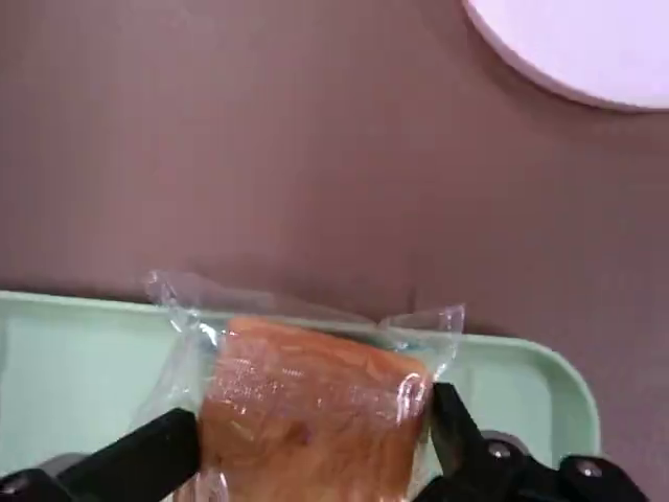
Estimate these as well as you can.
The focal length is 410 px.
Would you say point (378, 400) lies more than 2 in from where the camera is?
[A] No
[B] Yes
[B] Yes
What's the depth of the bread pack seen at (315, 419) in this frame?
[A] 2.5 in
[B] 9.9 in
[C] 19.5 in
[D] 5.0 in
[D] 5.0 in
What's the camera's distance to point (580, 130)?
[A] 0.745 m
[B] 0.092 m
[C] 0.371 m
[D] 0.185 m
[D] 0.185 m
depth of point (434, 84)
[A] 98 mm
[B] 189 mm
[B] 189 mm
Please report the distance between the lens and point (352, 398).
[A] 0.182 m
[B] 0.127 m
[B] 0.127 m
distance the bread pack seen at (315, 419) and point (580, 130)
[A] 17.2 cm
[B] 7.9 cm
[A] 17.2 cm
